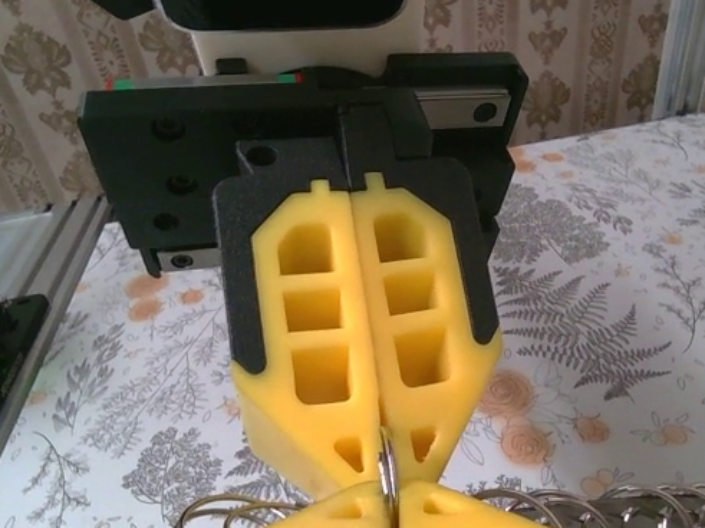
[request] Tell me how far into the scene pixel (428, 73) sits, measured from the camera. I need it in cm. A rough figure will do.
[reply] 14cm
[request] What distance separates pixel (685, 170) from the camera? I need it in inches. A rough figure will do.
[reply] 21in
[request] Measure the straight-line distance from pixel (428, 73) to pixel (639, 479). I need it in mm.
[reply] 249mm
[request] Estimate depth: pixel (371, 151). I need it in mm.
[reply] 119mm
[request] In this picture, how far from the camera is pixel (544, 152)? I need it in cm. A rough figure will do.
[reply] 62cm
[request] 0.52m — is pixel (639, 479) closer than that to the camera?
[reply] yes
